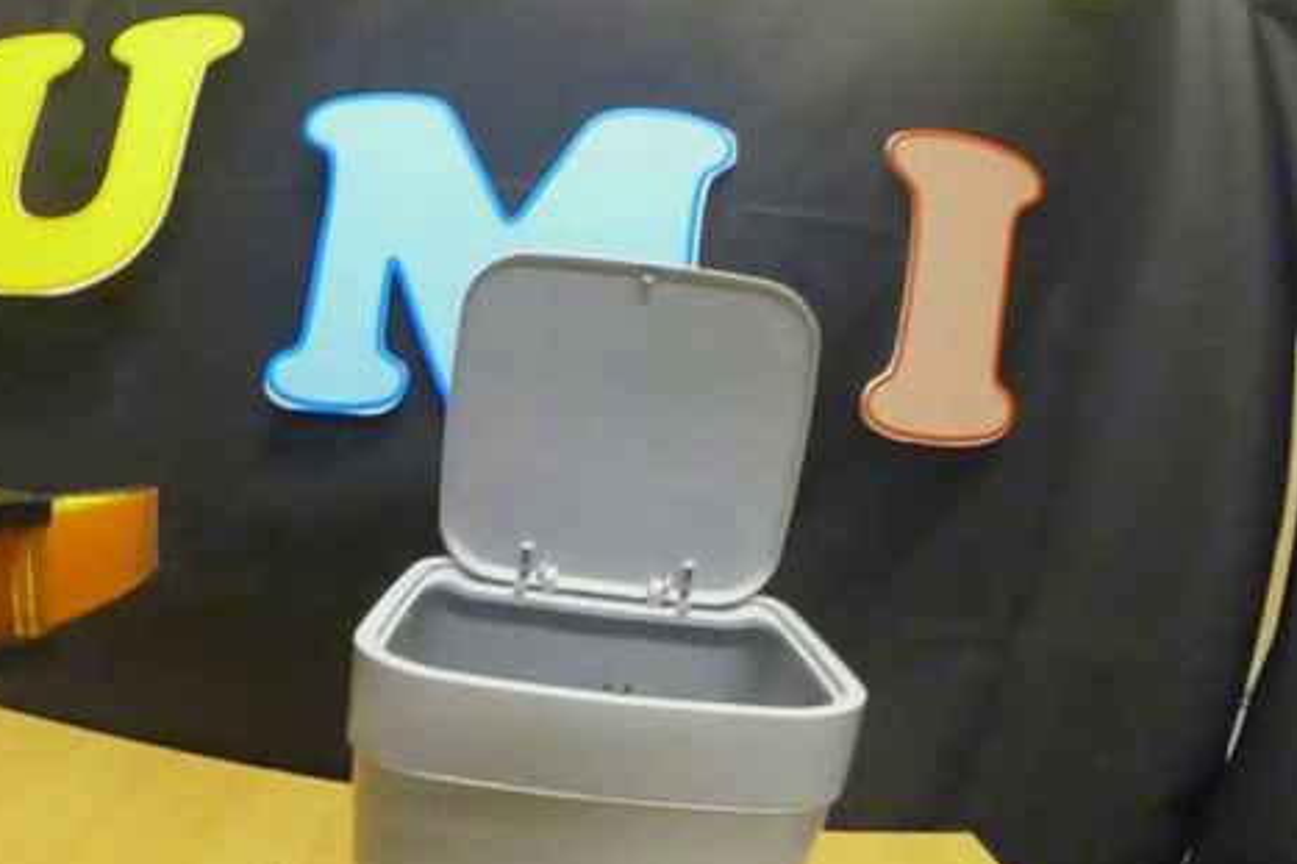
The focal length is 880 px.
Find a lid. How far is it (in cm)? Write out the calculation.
Pixel: (631, 362)
Edges: (450, 407), (800, 452)
Apparent size = √((800 - 450)² + (452 - 407)²) = 353 px
True size ≈ 18.9 cm
Depth = focal length × true size / apparent size = 880 × 18.9 / 353 = 47.1 cm
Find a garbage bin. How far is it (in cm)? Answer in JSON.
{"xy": [681, 668], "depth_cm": 48.8}
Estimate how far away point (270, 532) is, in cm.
68.8
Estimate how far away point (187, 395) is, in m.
0.669
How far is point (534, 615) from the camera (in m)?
0.484
